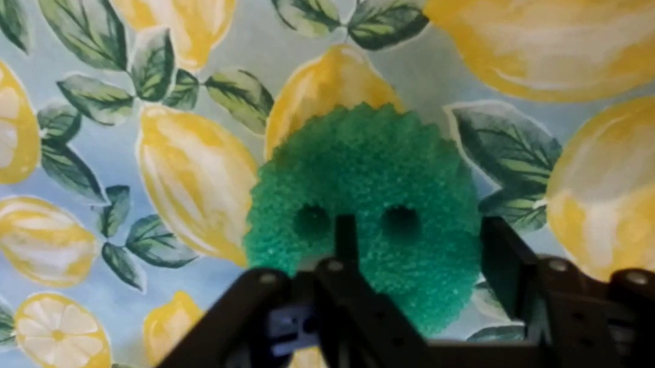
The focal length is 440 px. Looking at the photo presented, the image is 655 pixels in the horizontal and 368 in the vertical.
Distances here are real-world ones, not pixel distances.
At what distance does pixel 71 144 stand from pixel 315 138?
0.519 feet

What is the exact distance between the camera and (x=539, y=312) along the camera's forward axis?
4.21 inches

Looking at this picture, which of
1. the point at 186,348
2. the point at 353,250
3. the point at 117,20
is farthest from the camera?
the point at 117,20

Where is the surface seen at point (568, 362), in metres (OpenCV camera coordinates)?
(0.043, 0.032, 0.077)

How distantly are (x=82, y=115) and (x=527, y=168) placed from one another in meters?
0.22

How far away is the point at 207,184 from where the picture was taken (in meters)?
0.23

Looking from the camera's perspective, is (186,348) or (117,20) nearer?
(186,348)

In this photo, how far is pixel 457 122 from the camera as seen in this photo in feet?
0.59

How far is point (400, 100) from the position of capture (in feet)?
0.61

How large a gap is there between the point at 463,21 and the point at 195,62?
12.0 cm

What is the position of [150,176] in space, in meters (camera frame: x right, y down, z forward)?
(-0.093, -0.004, 0.236)

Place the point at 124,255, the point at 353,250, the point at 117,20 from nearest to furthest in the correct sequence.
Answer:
the point at 353,250 → the point at 117,20 → the point at 124,255

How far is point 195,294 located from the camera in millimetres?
254

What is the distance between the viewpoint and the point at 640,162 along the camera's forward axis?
165mm

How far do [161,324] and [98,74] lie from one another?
14.8 cm

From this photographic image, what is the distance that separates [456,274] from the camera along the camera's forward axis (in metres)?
0.16

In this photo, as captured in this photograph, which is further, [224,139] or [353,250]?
[224,139]

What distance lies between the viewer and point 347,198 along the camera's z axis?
0.526 ft

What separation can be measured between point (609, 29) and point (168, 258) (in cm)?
23.4

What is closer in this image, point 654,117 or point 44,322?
point 654,117

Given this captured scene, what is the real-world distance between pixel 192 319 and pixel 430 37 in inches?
7.98

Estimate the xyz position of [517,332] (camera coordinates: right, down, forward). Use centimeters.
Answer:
(8.7, 6.8, 19.9)

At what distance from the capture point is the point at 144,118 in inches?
8.85
